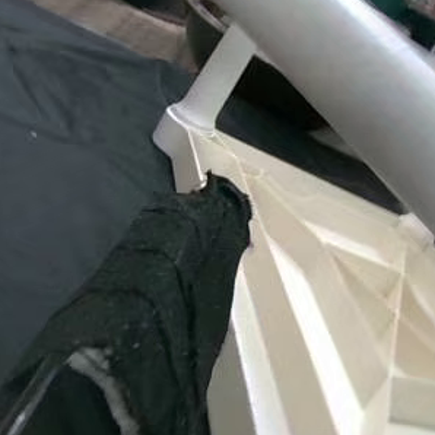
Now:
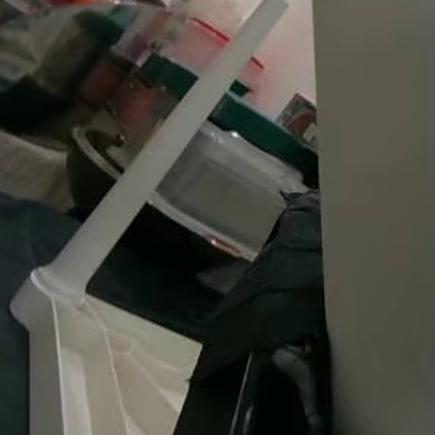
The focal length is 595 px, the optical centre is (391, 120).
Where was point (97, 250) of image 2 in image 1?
[221, 87]
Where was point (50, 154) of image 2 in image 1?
[170, 26]
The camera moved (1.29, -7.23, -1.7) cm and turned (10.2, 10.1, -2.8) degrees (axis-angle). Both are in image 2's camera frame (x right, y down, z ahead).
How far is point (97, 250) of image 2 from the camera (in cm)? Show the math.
In image 1: (221, 87)
Lens distortion: small
Without the rotation = (221, 87) rotated by (-10.2, -10.1, 2.8) degrees = (98, 183)
Disparity in y = 183 - 250 = -67 px
Pixels from centre = 183 - 120 = 63 px
Depth = (focal length * move down - pixels from centre * move ahead) / disparity = (595 * (-7.23) - 63 * (-1.7)) / (-67) = (-4301.85 - (-107.1)) / (-67) = -4194.75 / (-67) = 62.6 cm
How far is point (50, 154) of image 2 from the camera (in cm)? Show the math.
In image 1: (170, 26)
Lens distortion: small
Without the rotation = (170, 26) rotated by (-10.2, -10.1, 2.8) degrees = (48, 115)
Disparity in y = 115 - 154 = -39 px
Pixels from centre = 115 - 120 = -5 px
Depth = (focal length * move down - pixels from centre * move ahead) / disparity = (595 * (-7.23) - (-5) * (-1.7)) / (-39) = (-4301.85 - 8.5) / (-39) = -4310.35 / (-39) = 110.5 cm
